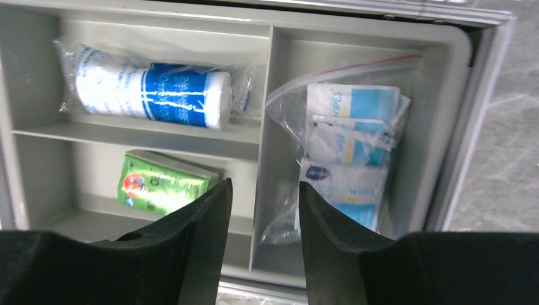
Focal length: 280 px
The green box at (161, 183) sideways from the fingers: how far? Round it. 6 cm to the left
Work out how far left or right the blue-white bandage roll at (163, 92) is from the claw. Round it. 5 cm to the left
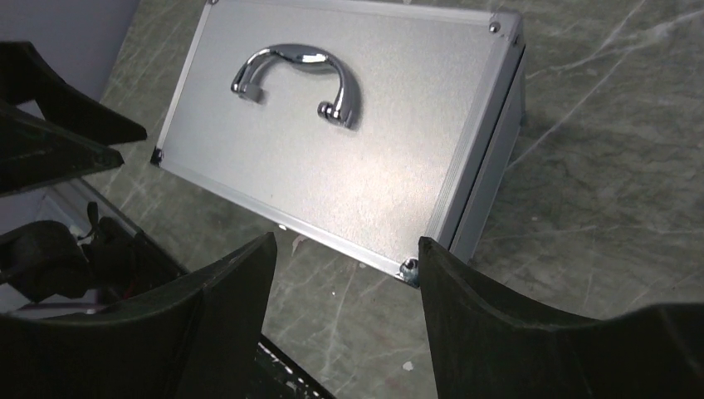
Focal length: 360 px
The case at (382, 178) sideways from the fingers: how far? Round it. 2 cm to the right
